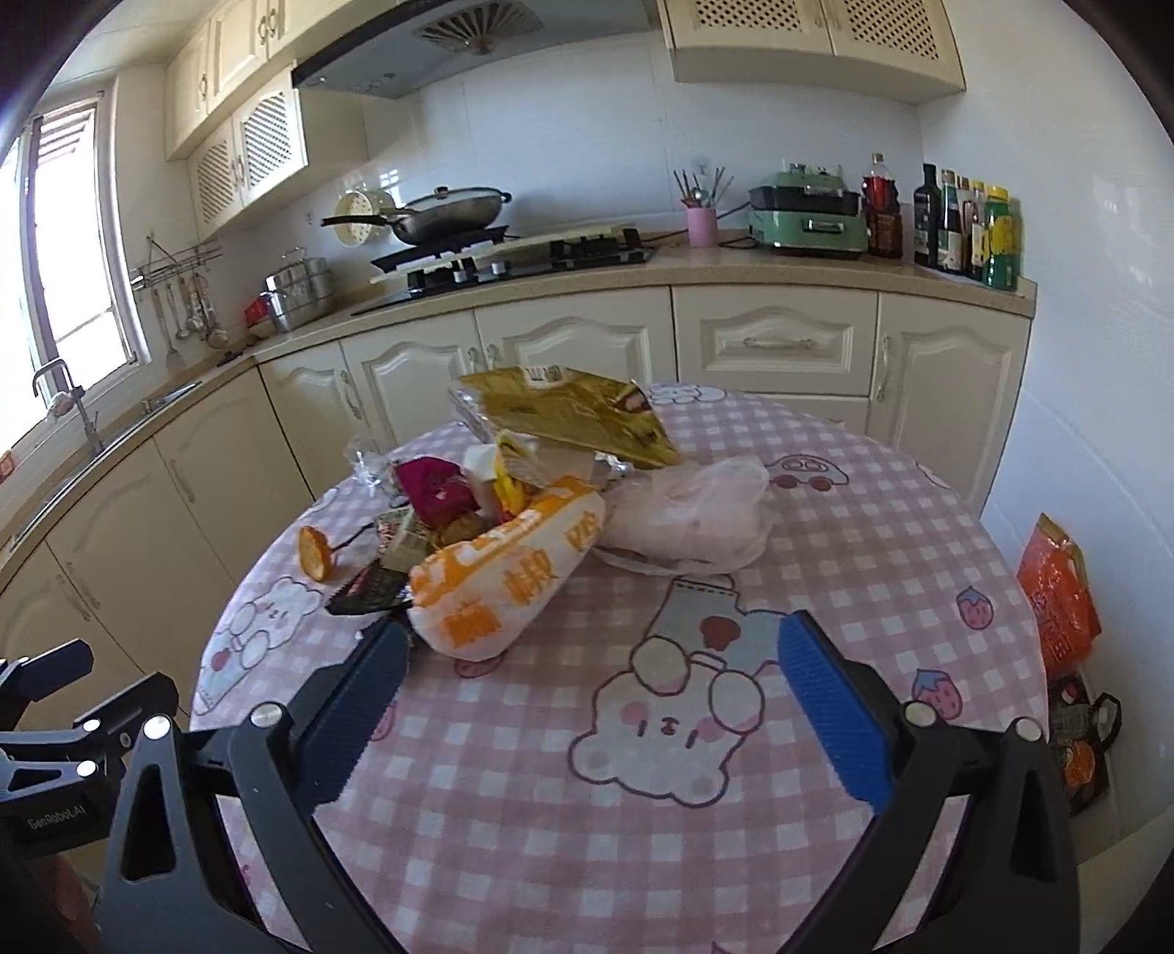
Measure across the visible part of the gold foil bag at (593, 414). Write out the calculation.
Actual span ≈ 13.8 cm
Edge pixels: (459, 382), (667, 433)
Span in pixels = √((667 − 459)² + (433 − 382)²) = 214 px
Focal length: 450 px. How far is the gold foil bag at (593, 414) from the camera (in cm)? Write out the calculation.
Distance from the camera = focal length × actual span / span in pixels = 450 × 13.8 / 214 = 29.0 cm
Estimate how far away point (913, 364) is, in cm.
71.8
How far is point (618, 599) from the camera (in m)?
0.24
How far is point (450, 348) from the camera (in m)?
0.94
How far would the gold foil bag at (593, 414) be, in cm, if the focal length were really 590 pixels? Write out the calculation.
Distance from the camera = focal length × actual span / span in pixels = 590 × 13.8 / 214 = 38.0 cm
